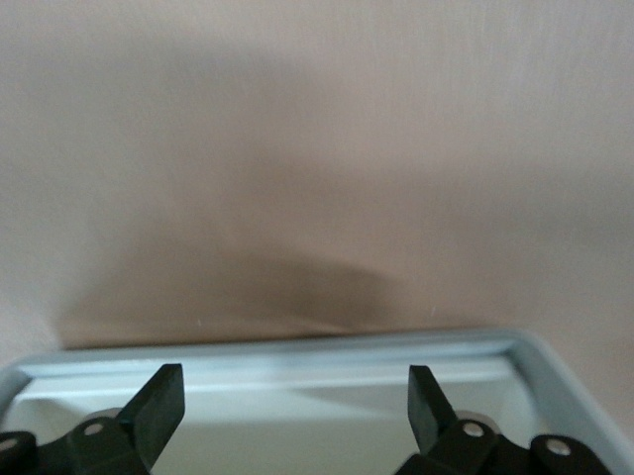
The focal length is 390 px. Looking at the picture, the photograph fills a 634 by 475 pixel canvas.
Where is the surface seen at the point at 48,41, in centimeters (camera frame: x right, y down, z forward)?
(-10.9, -8.1, 15.3)

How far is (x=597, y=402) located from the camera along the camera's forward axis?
0.715 feet

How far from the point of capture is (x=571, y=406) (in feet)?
0.537

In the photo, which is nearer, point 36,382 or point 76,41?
point 76,41

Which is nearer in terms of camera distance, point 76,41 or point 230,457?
point 76,41

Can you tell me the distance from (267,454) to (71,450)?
0.472ft

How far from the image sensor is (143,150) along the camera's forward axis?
17.1cm

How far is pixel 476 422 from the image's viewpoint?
0.345ft

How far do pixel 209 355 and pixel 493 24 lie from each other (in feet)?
0.648

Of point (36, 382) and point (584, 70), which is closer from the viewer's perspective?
point (584, 70)

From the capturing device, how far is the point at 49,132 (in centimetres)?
16.9

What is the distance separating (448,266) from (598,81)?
0.096 meters

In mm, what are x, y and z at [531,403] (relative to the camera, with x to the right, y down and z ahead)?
(99, 76, 178)

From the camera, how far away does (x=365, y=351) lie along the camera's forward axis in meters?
0.195

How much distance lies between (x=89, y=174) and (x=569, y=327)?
0.250 metres

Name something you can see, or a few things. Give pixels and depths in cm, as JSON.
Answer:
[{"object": "white tray drawer", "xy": [296, 348], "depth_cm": 20.1}]

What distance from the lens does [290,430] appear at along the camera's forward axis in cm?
20.8

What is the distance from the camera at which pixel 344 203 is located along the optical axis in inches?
6.95
